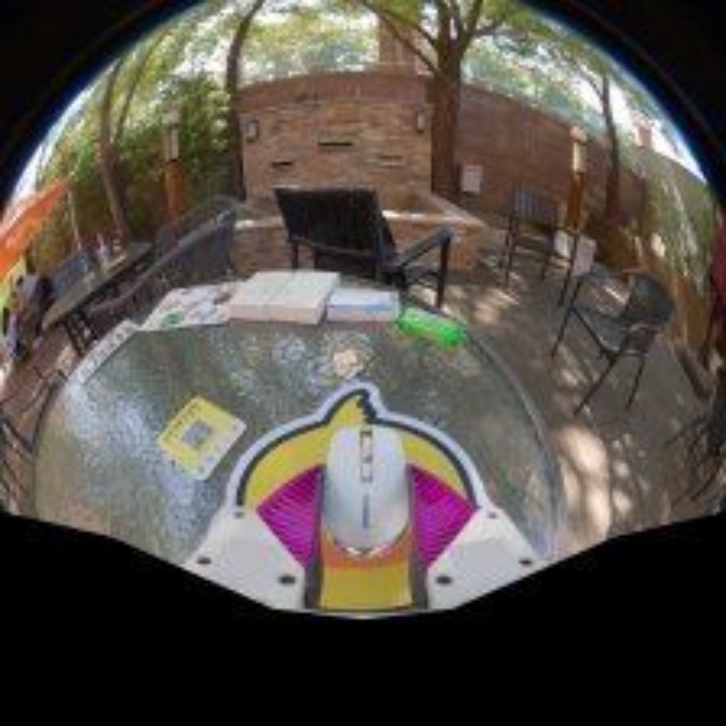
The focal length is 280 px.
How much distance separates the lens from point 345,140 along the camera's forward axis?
113.96 inches

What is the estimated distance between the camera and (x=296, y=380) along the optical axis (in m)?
0.325

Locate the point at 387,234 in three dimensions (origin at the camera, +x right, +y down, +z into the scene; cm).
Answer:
(8.3, -44.2, 91.5)

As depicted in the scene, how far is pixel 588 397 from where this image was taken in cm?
105.4

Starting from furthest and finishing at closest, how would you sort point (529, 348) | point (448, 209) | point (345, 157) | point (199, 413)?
point (345, 157) → point (448, 209) → point (529, 348) → point (199, 413)

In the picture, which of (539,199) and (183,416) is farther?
(539,199)

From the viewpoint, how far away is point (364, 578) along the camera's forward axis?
16.7 centimetres

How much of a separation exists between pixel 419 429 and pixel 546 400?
1.296 m

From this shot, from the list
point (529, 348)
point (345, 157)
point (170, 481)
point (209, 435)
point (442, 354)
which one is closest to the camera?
point (170, 481)

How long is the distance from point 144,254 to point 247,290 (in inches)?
37.71

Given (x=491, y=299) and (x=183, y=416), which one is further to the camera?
(x=491, y=299)

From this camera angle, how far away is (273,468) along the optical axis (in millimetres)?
240

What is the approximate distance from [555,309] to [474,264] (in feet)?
2.765

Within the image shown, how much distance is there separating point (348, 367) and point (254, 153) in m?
4.099

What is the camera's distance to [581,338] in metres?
1.618

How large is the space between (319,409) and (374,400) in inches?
2.35

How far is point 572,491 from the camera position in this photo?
0.841 meters

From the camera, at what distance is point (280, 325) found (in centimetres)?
40.8

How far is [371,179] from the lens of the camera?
3314mm

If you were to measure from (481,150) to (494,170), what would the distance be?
38.5 cm

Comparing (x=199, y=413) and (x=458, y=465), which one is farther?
(x=199, y=413)

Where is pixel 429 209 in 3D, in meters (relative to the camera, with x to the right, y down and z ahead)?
(0.736, -1.709, 2.780)

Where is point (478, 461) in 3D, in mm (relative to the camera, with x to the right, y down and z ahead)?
(109, 95, 243)
